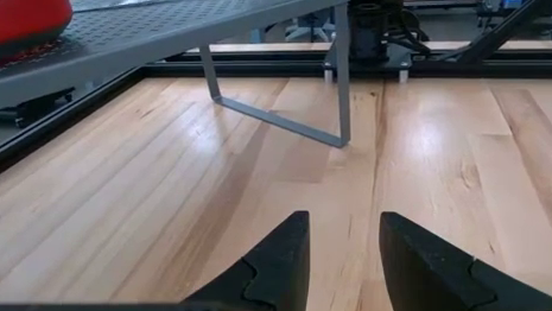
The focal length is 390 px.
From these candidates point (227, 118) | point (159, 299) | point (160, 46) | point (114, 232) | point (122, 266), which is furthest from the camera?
point (227, 118)

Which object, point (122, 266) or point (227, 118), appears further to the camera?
point (227, 118)

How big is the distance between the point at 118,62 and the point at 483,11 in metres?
3.96

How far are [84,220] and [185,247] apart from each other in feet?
0.35

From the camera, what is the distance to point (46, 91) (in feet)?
0.63

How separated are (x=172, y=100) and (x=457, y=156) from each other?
386 millimetres

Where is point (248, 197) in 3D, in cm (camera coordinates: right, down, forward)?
(-2.3, 3.7, 33.9)

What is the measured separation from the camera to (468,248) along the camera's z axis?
0.841 ft

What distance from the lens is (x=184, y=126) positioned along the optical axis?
480 millimetres

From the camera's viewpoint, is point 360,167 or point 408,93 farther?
point 408,93

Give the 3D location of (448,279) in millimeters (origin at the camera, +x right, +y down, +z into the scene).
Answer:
(30, 22, 64)

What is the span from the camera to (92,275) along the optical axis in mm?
283

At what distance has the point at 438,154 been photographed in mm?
361

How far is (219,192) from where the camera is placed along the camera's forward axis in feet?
1.15

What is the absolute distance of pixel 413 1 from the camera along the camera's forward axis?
11.923 feet

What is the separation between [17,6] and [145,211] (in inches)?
7.45

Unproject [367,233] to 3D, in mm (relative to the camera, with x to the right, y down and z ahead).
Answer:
(69, 58, 282)

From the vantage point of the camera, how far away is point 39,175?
41.7cm

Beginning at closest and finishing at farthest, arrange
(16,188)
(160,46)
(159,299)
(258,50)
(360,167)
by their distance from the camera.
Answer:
(160,46) → (159,299) → (360,167) → (16,188) → (258,50)

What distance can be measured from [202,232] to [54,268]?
0.355 feet

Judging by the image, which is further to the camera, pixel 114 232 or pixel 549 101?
pixel 549 101

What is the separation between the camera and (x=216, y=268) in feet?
0.90

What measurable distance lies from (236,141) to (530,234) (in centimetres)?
29.3
